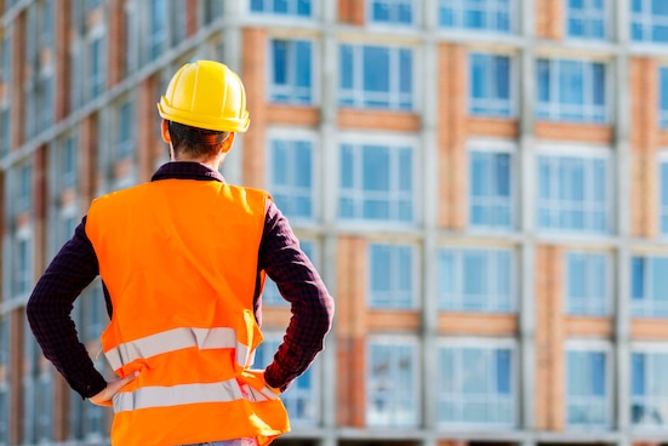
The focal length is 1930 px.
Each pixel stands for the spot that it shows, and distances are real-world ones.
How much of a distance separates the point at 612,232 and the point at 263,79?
9997 mm

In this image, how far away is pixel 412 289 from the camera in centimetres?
4803

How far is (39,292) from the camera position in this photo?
5419 mm

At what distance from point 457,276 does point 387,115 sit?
14.6 ft

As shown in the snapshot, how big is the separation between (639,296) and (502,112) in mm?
6005

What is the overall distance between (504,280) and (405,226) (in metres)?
3.06

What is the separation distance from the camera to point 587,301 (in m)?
49.5

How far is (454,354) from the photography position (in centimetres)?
4810

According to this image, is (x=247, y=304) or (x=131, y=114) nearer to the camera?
(x=247, y=304)

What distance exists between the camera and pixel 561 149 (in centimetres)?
4949

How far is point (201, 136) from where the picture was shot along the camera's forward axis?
5.52 meters

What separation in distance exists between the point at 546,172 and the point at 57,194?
17.0 meters

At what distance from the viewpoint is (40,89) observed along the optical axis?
205 feet

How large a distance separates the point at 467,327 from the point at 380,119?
5681mm

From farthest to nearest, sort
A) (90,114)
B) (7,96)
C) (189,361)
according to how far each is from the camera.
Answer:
(7,96)
(90,114)
(189,361)

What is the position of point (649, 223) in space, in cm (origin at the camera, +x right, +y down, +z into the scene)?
(816, 2, 4984)

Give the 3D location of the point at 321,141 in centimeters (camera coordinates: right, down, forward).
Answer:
(-30, -201, 4734)

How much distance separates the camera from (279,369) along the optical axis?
542cm

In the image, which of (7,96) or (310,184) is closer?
(310,184)

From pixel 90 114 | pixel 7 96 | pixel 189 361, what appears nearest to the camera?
pixel 189 361

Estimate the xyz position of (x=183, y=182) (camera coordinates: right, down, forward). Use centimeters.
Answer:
(-43, -12, 545)

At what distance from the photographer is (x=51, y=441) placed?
191 feet

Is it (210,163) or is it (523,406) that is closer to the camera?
(210,163)
